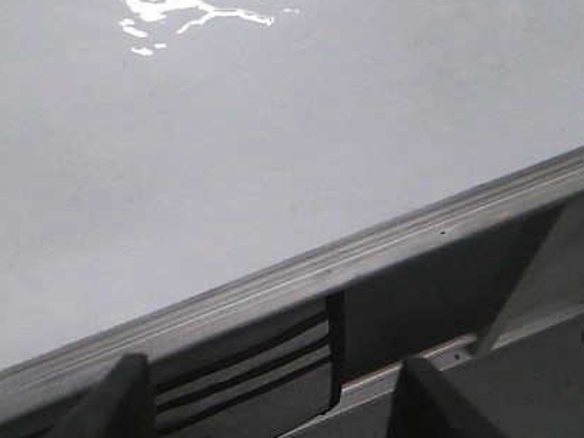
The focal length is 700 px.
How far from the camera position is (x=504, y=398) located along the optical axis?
3.671ft

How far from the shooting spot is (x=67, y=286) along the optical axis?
261 mm

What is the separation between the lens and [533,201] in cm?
30.1

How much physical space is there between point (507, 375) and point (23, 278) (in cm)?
100.9

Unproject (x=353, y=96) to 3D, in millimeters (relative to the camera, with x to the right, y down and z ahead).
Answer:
(23, -47, 268)

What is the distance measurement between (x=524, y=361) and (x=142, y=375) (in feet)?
3.71

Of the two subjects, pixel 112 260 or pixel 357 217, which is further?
pixel 357 217

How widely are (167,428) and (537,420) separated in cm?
78.7

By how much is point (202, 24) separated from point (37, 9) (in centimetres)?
5.4

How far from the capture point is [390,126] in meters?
0.28

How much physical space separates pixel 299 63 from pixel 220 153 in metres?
0.04

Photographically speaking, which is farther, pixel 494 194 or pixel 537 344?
pixel 537 344

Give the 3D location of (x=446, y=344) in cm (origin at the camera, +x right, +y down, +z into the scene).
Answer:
(14.4, 11.8, 66.9)

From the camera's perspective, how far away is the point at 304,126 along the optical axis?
0.874 feet

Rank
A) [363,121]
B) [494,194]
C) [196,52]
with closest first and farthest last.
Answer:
[196,52]
[363,121]
[494,194]

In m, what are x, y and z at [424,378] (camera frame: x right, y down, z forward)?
(0.019, 0.023, 0.103)

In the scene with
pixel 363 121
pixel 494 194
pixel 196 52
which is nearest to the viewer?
pixel 196 52

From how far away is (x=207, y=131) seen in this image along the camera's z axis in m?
0.26

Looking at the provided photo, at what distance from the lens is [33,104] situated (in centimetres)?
23.4

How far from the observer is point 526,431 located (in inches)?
43.07

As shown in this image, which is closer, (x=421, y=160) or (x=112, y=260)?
(x=112, y=260)

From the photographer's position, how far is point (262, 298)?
0.28 metres

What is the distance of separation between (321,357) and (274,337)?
7.7 cm
